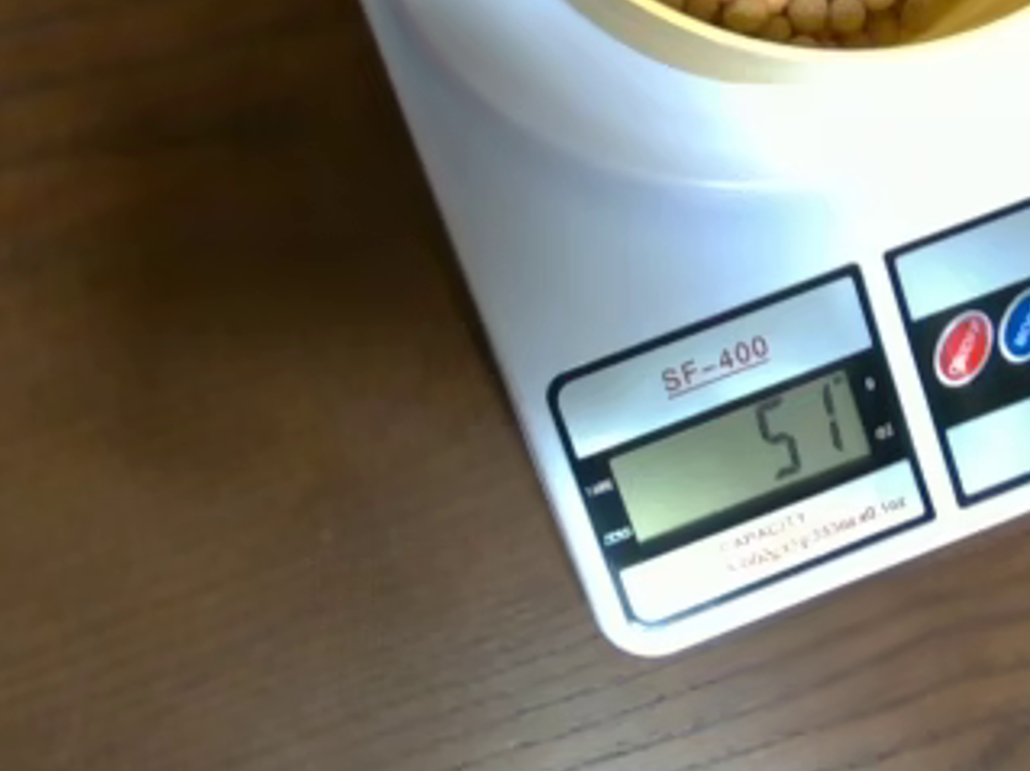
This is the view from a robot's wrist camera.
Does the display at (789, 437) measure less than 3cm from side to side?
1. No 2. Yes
2
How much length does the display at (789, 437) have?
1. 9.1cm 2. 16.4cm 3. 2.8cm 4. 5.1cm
4
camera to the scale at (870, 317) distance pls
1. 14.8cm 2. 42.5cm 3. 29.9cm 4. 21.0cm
4
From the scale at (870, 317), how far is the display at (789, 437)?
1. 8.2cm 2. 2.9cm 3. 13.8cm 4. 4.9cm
2
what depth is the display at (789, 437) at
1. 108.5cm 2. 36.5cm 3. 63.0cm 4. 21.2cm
4
